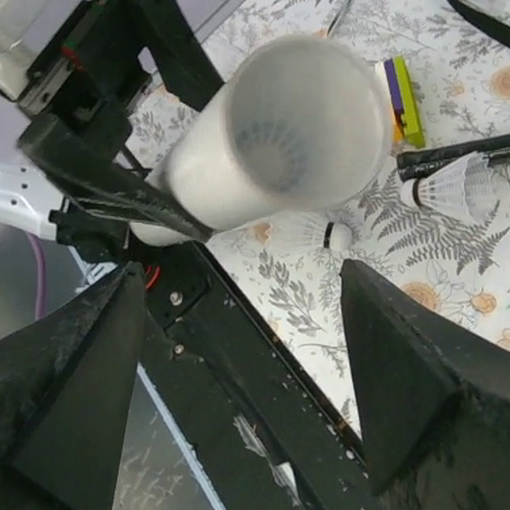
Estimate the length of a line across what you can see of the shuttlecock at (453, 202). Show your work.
True size: about 4.6 cm
Opposite edges: (440, 171), (462, 220)
Size in the image = sqrt((462 - 440)^2 + (220 - 171)^2) = 54 px
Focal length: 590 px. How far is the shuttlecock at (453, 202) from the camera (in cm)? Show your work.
Distance from the camera = focal length * true size / size in the image = 590 * 4.6 / 54 = 50.3 cm
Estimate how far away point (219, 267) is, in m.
0.633
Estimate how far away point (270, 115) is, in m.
0.241
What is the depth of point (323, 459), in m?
0.495
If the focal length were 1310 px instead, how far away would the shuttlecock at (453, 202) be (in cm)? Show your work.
Distance from the camera = focal length * true size / size in the image = 1310 * 4.6 / 54 = 111.6 cm
